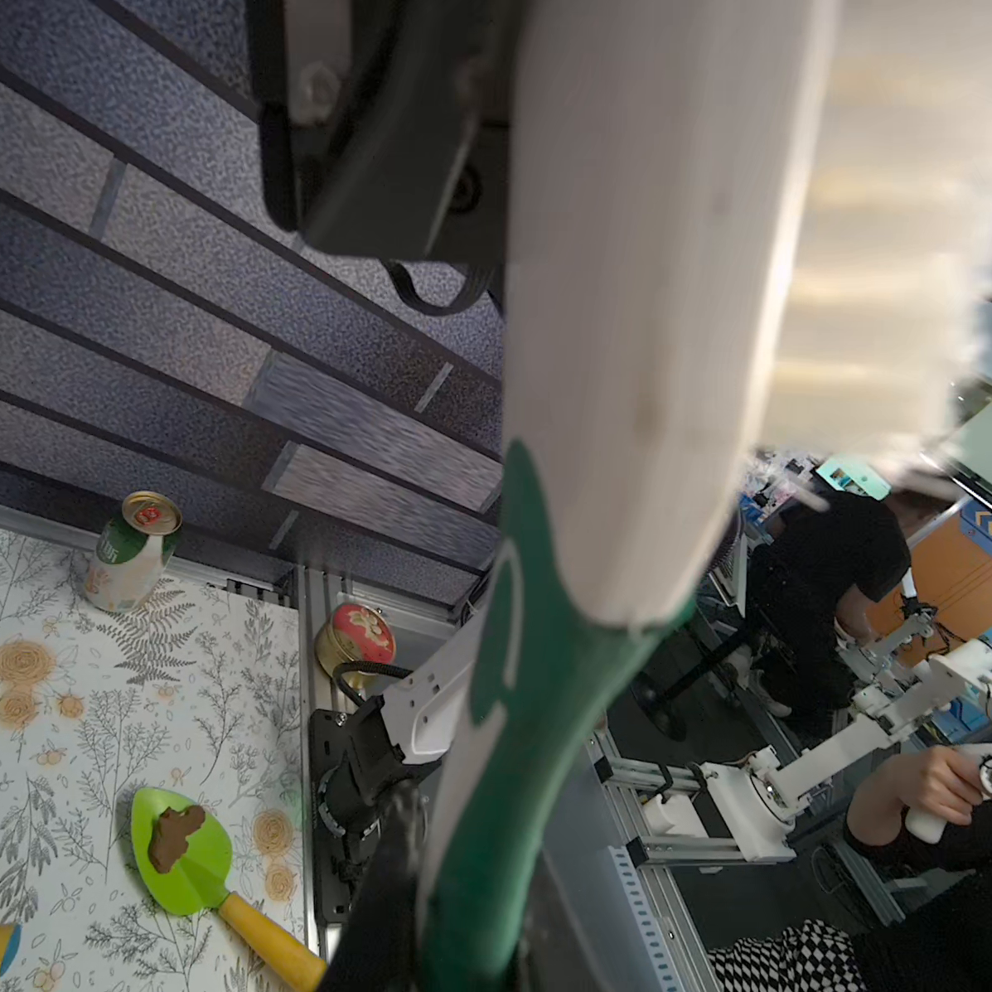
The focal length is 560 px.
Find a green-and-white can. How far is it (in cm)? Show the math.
Pixel: (135, 547)
Endpoints: (104, 609), (159, 495)
Size in the image = √((159 − 104)² + (609 − 495)²) = 127 px
True size ≈ 12.3 cm
Depth = focal length × true size / size in the image = 560 × 12.3 / 127 = 54.2 cm
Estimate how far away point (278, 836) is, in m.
0.529
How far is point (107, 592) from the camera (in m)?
0.559
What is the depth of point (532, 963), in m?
0.060
